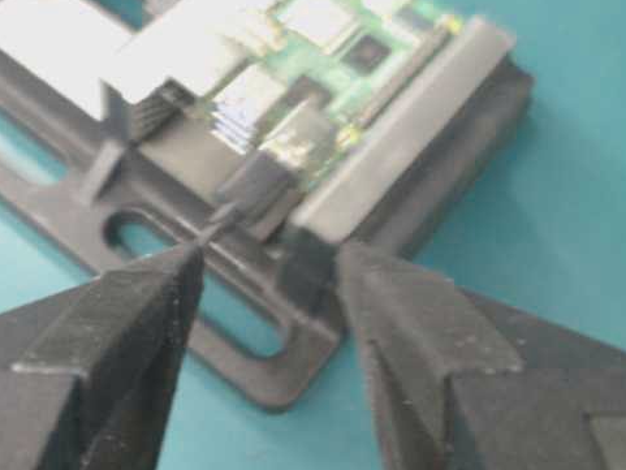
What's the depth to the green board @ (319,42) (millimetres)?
I'd say 266mm.

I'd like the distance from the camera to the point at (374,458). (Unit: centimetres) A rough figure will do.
Its depth is about 26cm.

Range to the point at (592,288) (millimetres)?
About 298mm.

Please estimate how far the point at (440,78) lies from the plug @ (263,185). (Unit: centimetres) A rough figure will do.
Roughly 7cm in a straight line.

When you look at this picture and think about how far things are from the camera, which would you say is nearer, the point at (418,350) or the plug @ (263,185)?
The point at (418,350) sits closer.

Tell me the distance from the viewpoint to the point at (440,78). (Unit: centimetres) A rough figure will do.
27cm.

